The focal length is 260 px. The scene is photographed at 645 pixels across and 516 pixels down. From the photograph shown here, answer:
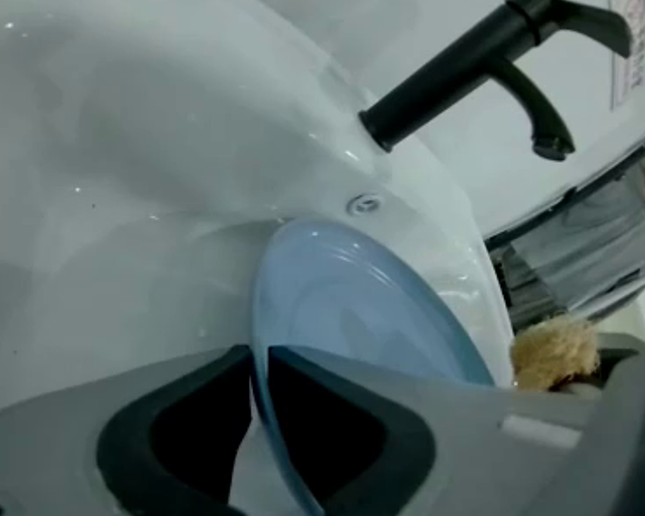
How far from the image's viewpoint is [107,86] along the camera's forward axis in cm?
7.6

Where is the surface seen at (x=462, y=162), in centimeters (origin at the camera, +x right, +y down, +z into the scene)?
(23.7, -14.8, 41.0)

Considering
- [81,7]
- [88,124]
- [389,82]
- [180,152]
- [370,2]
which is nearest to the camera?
[81,7]

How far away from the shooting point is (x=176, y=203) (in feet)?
0.497

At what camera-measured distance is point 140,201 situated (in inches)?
5.37

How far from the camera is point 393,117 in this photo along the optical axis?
0.199 metres

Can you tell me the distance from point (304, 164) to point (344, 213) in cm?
6.7

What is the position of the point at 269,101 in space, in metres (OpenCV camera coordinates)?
(-0.026, -0.086, 0.126)

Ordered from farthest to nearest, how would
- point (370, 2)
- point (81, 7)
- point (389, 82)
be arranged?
point (389, 82) > point (370, 2) > point (81, 7)

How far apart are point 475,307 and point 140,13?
0.455m

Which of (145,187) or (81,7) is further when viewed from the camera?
(145,187)

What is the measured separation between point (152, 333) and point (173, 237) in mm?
64

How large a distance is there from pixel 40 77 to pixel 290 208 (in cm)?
17.1

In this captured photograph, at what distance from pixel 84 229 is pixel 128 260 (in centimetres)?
3.3

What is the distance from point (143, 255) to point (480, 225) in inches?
27.49

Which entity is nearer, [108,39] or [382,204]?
[108,39]

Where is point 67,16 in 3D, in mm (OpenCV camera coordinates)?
(-93, -92, 44)

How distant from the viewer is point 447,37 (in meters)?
0.226

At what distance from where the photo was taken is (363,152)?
0.191 meters

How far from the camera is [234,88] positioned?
110 millimetres

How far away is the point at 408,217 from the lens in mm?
258

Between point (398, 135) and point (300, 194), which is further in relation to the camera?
point (398, 135)

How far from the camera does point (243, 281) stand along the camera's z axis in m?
0.193
